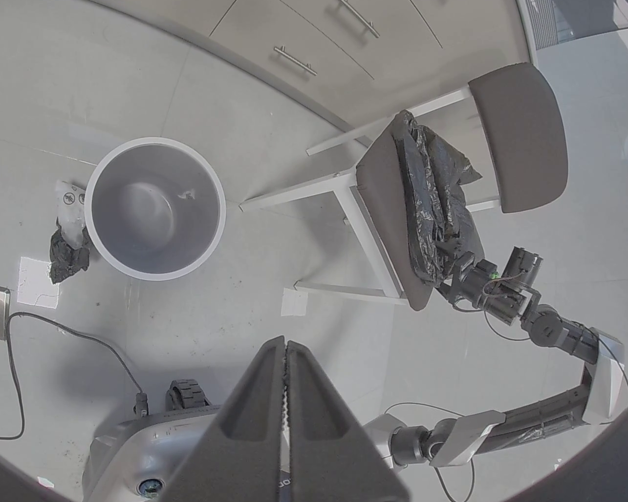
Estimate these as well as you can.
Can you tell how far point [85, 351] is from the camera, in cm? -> 42.7 centimeters, roughly.
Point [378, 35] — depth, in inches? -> That's 18.0 inches.
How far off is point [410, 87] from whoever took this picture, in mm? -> Approximately 665 millimeters.
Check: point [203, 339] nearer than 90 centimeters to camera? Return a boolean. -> true
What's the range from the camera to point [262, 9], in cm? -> The camera is 40.7 centimeters from point [262, 9].
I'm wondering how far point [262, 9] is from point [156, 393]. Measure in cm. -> They're about 99.2 centimeters apart.
